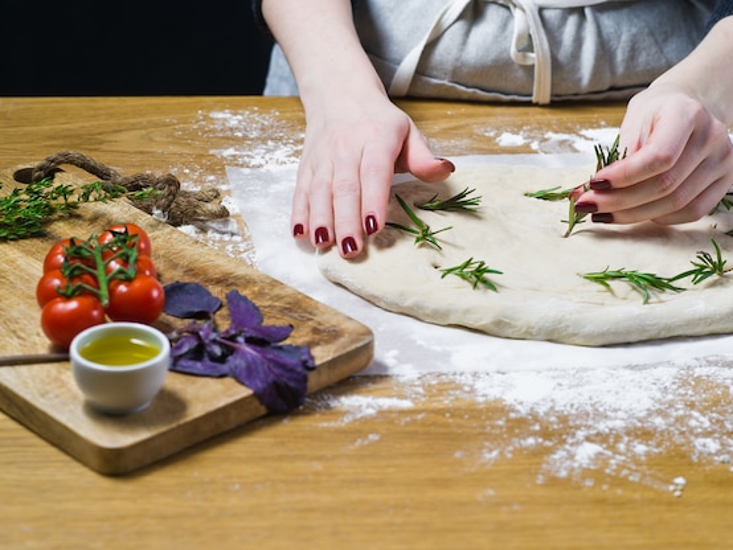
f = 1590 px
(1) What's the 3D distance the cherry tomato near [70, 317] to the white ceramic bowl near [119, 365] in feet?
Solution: About 0.2 ft
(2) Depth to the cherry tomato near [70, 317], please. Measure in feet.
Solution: About 3.5 ft
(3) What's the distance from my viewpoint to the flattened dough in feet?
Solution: About 4.1 ft
